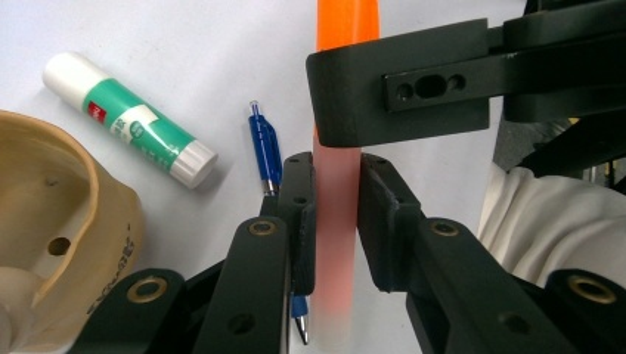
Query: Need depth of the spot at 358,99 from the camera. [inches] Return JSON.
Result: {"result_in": 2.9}
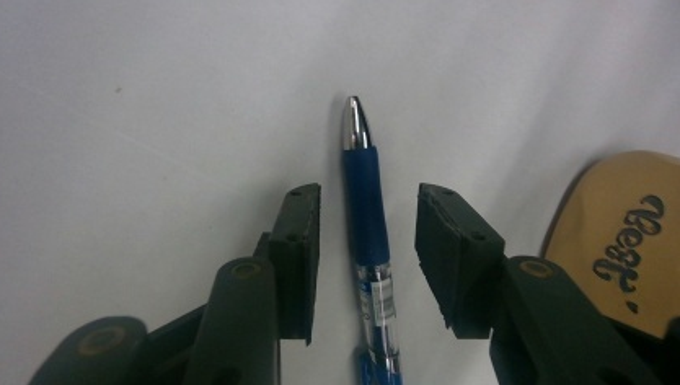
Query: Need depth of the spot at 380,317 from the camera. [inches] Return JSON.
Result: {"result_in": 4.7}
